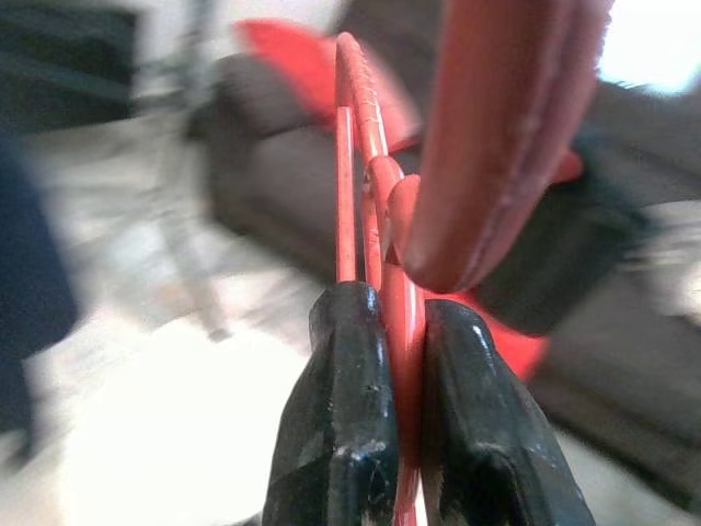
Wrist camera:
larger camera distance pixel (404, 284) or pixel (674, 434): pixel (674, 434)
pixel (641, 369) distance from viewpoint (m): 0.96
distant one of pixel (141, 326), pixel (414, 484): pixel (141, 326)
